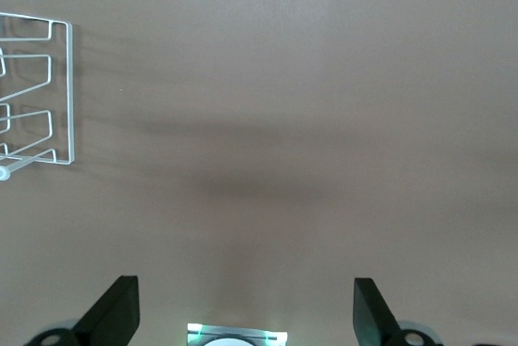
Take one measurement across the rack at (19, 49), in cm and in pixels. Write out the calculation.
Physical size ≈ 23.6 cm
Edge pixels: (21, 15), (21, 167)
Size in pixels = 167 - 15 = 152 px
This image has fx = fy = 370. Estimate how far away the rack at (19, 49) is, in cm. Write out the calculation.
Depth = focal length · physical size / size in pixels = 370 · 23.6 / 152 = 57.4 cm
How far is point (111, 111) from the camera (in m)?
0.588
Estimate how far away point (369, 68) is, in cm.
56.9
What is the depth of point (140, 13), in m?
0.545
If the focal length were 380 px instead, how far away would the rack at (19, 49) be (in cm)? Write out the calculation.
Depth = focal length · physical size / size in pixels = 380 · 23.6 / 152 = 59.0 cm
